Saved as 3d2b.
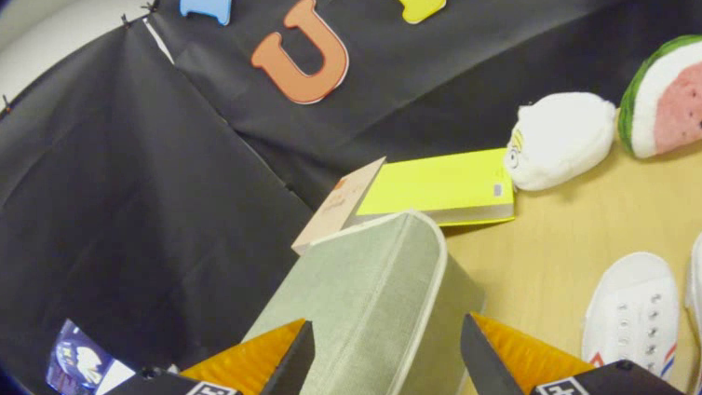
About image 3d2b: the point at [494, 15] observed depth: 17.2 inches
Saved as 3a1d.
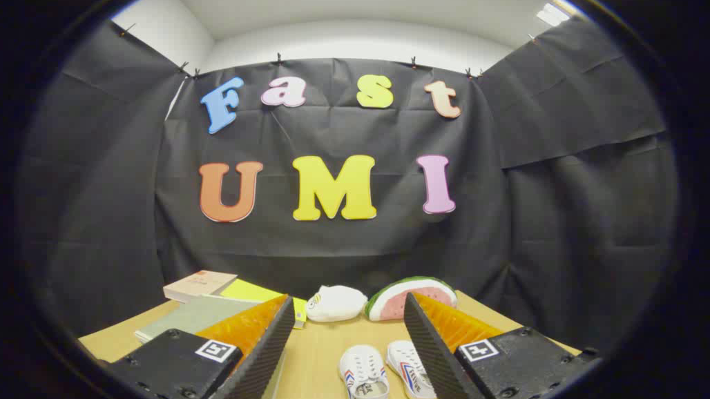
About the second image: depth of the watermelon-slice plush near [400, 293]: 22.8 inches
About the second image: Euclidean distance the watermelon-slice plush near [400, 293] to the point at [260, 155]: 31.2 inches
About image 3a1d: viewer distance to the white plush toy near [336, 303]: 22.5 inches
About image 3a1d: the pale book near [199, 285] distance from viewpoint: 19.0 inches
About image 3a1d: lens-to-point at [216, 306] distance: 14.4 inches
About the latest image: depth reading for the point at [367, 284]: 34.2 inches
